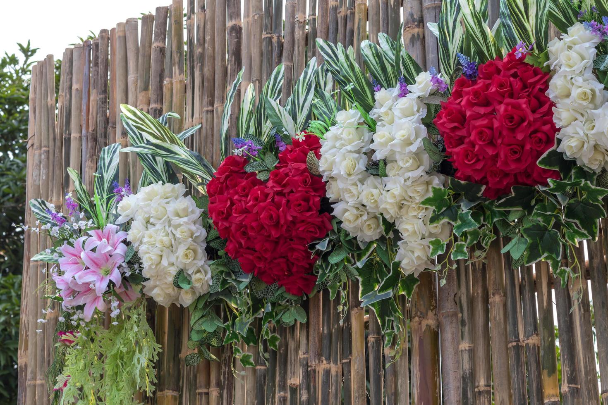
Give the range difference of the bamboo pole at column 121, row 95 relative to the green leaf at column 227, row 116.
about 1.7ft

is the camera less than 6ft away from the heart-shaped red rose arrangement at column 272, row 216
Reply YES or NO.
NO

Tell me if the spot at pixel column 562, row 32 is farther away than the pink lily at column 72, row 258. Reply YES or NO.
NO

Range to the spot at pixel column 602, row 153?
about 7.8ft

